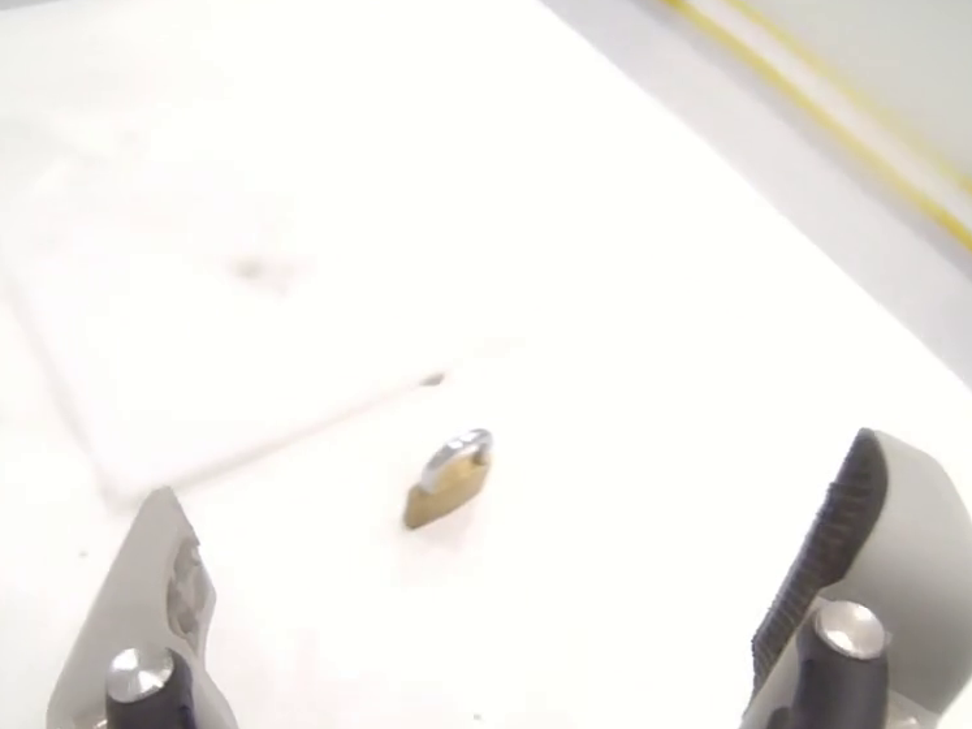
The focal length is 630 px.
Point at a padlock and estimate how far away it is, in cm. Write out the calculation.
Position in the image: (446, 481)
Edges: (404, 525), (492, 437)
Size in the image = sqrt((492 - 404)^2 + (525 - 437)^2) = 124 px
Real size ≈ 6.1 cm
Distance = focal length * real size / size in the image = 630 * 6.1 / 124 = 31.0 cm
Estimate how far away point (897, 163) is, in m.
1.77
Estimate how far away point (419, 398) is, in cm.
34.3
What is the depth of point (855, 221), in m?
1.60
